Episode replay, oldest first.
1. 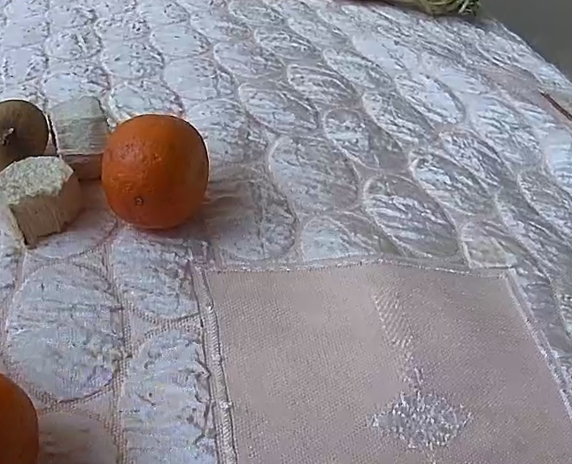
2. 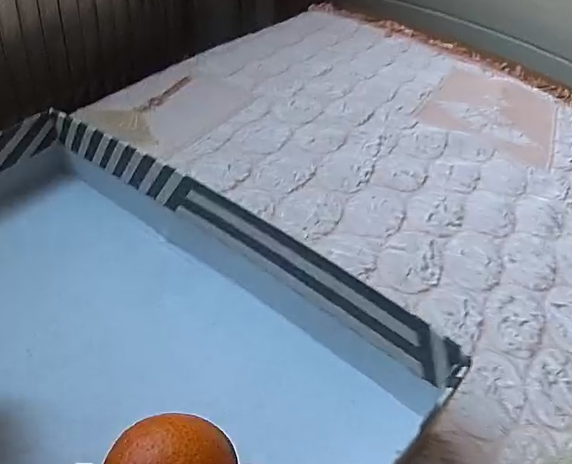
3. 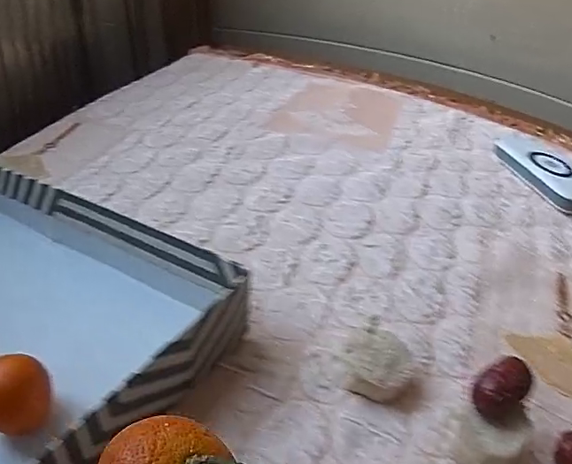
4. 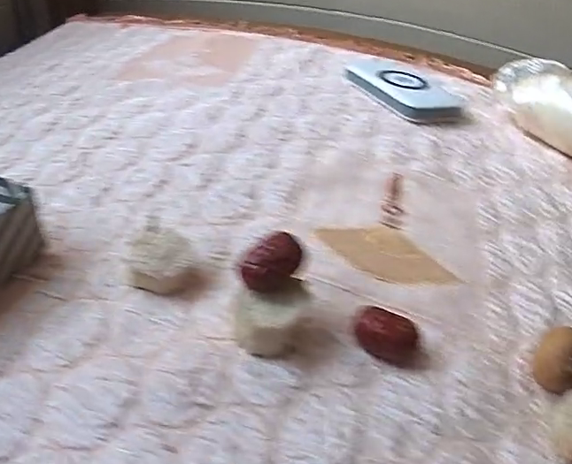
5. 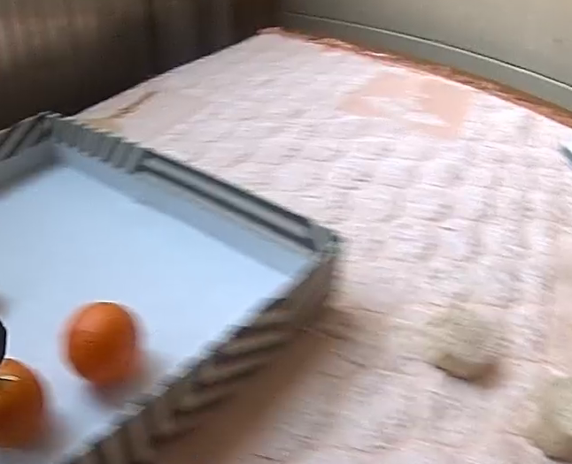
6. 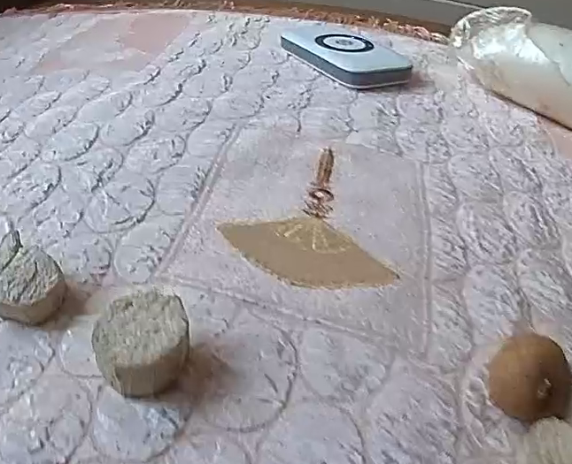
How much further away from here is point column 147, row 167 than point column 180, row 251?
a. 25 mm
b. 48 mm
b.
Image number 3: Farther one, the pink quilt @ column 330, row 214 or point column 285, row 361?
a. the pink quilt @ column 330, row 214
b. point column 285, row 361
a.
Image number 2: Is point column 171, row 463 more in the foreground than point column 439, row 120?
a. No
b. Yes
b.
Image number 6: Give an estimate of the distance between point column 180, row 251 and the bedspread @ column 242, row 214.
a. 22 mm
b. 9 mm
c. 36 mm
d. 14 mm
c.
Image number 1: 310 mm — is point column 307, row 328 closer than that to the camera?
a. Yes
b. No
a.
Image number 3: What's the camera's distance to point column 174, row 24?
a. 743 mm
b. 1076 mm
a.
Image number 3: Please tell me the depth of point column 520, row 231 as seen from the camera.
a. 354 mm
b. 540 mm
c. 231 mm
a.
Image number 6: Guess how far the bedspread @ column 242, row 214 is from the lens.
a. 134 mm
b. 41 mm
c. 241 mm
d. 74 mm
c.
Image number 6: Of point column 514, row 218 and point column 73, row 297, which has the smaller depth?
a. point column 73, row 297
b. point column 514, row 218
a.
